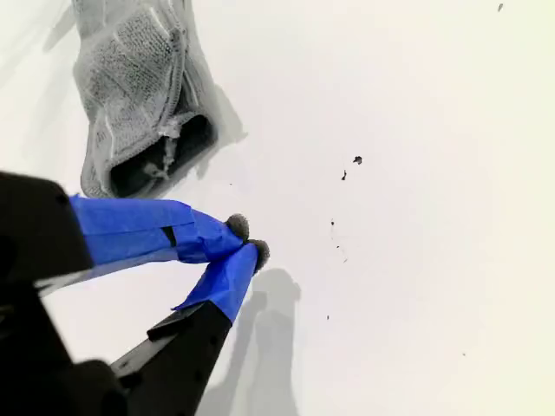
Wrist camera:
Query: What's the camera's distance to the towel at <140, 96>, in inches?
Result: 7.9 in
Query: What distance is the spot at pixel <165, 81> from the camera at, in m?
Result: 0.193 m
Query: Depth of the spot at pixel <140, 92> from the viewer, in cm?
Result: 20.1 cm
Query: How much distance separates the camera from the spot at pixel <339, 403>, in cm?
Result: 12.7 cm
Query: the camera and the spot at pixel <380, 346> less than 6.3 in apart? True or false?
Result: True
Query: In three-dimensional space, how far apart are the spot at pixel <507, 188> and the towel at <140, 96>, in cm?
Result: 17.1 cm
